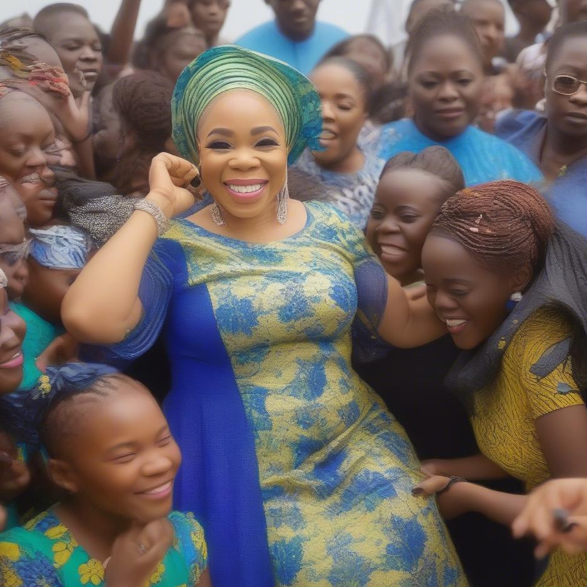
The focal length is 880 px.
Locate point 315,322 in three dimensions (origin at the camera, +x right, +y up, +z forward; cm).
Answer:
(6, -7, 223)

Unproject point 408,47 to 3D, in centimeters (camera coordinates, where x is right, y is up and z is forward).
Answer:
(49, 105, 377)

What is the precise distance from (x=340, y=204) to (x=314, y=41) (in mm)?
1817

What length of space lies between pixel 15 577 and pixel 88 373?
1.47 feet

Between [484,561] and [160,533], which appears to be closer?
[160,533]

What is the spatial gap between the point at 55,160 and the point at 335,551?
1.46m

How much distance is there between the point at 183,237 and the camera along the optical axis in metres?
2.29

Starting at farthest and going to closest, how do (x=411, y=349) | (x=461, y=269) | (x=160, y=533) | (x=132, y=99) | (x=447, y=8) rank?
(x=447, y=8), (x=132, y=99), (x=411, y=349), (x=461, y=269), (x=160, y=533)

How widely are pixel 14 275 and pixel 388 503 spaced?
3.53 ft

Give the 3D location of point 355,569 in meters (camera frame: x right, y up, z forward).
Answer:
(0.15, -0.66, 2.11)

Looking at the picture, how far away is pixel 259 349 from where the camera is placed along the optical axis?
2.23m

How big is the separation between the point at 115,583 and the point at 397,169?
146 centimetres

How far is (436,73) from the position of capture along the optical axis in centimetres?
334

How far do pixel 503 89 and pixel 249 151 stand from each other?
2704mm

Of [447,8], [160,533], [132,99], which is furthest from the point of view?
[447,8]

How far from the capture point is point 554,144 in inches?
126

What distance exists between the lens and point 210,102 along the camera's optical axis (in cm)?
229

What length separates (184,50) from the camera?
4.37 meters

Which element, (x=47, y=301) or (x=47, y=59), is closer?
(x=47, y=301)

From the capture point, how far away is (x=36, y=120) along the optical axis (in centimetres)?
252

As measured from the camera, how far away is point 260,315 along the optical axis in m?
2.18

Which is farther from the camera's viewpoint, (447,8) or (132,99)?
(447,8)

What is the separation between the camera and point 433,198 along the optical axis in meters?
2.55
